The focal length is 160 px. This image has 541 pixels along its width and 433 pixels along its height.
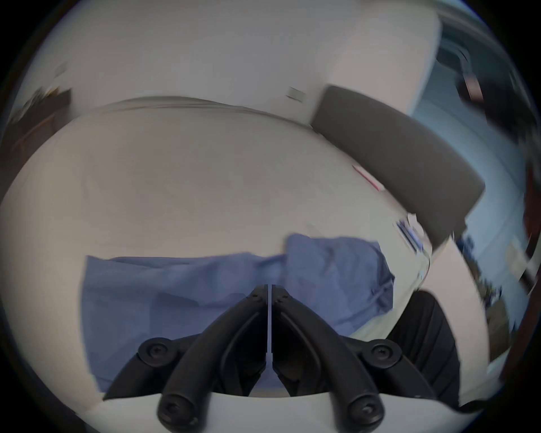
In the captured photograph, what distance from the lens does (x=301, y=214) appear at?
343mm

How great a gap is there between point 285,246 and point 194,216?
15.6cm

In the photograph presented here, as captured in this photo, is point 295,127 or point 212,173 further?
point 295,127

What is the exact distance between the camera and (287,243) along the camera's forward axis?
0.270 m

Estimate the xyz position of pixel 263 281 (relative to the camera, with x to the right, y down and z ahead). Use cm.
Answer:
(-0.9, 8.5, 20.1)

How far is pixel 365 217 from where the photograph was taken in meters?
0.461

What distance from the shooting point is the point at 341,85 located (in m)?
1.057

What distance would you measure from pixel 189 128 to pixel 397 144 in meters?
1.140

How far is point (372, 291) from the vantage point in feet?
0.800

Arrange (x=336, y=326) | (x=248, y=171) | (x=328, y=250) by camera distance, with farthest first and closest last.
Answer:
(x=248, y=171) → (x=328, y=250) → (x=336, y=326)

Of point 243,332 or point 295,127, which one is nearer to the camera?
point 243,332

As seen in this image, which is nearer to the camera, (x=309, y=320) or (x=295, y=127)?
(x=309, y=320)

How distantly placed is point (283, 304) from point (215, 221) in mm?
197

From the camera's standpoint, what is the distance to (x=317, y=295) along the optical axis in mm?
210

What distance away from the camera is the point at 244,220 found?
27.2 centimetres

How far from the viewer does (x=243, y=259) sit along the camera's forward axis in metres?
0.215

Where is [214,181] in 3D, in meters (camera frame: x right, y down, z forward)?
(-0.117, -0.073, 0.312)

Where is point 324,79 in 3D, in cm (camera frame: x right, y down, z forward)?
(51.9, -133.0, 111.8)

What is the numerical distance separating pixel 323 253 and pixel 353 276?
0.244 feet

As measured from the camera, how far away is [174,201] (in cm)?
24.1

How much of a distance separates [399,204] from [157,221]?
3.707 feet

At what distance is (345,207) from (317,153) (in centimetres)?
43.6

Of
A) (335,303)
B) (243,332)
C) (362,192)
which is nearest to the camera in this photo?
(243,332)
